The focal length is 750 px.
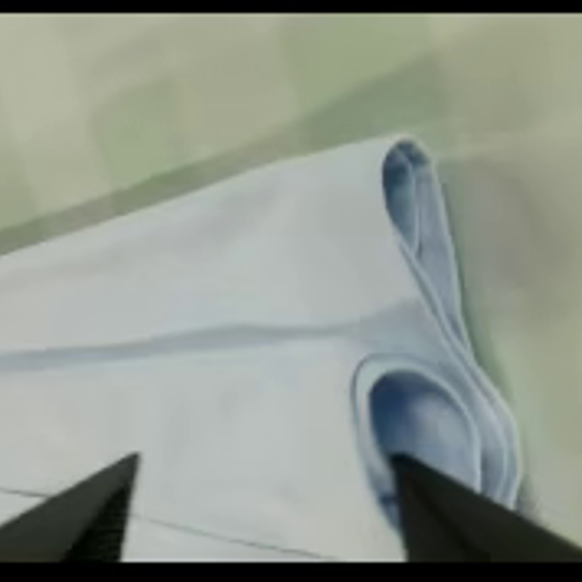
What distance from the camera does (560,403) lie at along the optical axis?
19.1cm

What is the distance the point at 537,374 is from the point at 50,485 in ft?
0.780

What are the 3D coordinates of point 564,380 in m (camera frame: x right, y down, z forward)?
(0.068, 0.022, 0.189)

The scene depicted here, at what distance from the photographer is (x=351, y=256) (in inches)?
8.63

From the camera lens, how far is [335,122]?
20.3 centimetres

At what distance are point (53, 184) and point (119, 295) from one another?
0.047 metres

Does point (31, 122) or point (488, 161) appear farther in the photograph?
point (31, 122)

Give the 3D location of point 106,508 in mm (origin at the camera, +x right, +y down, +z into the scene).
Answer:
(-41, 48, 162)

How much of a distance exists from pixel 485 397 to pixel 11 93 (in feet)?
0.637

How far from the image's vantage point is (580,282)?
179 mm

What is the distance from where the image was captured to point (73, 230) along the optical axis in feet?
0.906

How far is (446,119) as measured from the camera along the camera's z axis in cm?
18.6

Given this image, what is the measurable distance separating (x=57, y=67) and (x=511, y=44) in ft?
0.497

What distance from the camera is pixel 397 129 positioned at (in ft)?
0.637

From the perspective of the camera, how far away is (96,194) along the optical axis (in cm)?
26.2

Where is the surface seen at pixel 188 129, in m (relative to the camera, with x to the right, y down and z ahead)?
(-0.032, -0.049, 0.231)

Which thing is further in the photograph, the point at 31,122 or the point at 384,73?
the point at 31,122

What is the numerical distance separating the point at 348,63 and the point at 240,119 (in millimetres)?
38

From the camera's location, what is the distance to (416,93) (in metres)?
0.187

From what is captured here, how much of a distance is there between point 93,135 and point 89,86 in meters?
0.016

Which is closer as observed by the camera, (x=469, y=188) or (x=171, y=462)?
(x=469, y=188)
